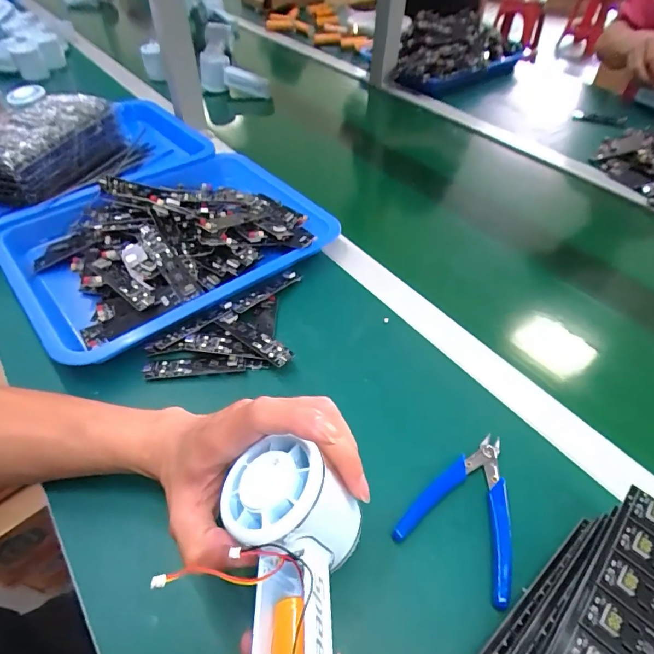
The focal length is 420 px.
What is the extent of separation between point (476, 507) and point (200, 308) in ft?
1.011

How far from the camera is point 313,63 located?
1.081m

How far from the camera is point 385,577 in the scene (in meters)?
0.294

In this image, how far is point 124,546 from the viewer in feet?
0.976

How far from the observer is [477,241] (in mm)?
1451

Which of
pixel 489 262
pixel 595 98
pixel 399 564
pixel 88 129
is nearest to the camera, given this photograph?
pixel 399 564

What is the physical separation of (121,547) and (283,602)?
0.171m

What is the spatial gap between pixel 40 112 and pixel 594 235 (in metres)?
1.233

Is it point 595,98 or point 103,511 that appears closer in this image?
point 103,511

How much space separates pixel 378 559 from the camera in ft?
0.985

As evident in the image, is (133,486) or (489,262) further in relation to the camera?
(489,262)

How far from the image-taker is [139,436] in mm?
282

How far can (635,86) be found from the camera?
855mm

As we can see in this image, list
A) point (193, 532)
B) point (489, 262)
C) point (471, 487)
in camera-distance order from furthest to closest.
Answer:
point (489, 262), point (471, 487), point (193, 532)

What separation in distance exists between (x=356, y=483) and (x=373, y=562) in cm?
11.6

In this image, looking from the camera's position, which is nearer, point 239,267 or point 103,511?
point 103,511

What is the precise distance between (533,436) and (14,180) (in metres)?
0.646

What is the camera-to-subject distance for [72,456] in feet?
0.963

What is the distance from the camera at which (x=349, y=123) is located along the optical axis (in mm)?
1025

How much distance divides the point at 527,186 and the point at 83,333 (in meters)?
1.084

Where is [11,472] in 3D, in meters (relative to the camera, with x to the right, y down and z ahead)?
(-0.226, 0.105, 0.302)

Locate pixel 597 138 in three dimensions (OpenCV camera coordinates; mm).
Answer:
(533, -372, 831)

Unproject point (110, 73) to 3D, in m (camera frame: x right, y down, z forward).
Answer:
(-0.526, -0.617, 1.024)
